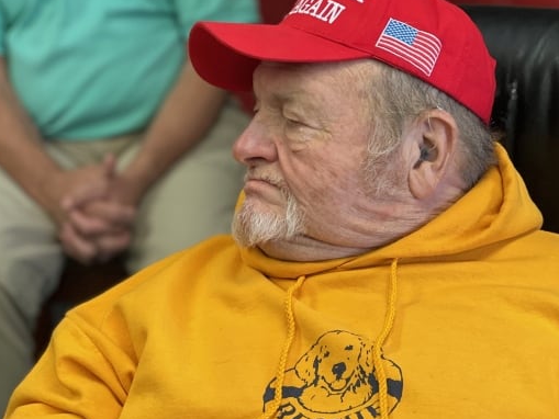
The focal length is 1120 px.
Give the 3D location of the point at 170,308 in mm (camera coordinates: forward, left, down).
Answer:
(1364, 131, 120)

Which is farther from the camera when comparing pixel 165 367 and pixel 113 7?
pixel 113 7

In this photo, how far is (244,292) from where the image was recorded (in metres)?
1.36

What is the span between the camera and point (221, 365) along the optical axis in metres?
1.30

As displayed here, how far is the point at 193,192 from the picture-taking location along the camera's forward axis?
2117mm

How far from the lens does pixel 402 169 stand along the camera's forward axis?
1312 mm

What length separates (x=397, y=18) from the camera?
1285mm

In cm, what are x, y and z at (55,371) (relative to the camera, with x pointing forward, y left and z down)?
(136, 27, 20)

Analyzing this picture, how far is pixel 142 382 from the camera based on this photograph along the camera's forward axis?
1324mm

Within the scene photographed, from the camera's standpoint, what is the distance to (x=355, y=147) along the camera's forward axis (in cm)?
130

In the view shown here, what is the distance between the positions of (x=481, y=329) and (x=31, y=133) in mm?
1177

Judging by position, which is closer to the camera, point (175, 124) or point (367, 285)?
point (367, 285)

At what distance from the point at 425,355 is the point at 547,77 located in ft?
1.49

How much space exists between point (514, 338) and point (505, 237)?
0.14 m

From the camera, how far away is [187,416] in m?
1.28

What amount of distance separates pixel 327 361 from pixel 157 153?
948 millimetres

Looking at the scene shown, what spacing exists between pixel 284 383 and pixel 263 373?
0.03 metres

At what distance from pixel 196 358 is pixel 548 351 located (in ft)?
1.33

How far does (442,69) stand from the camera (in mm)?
1303

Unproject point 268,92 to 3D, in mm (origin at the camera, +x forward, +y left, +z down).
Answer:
(1334, 13, -139)

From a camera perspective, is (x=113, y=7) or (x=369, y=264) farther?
(x=113, y=7)
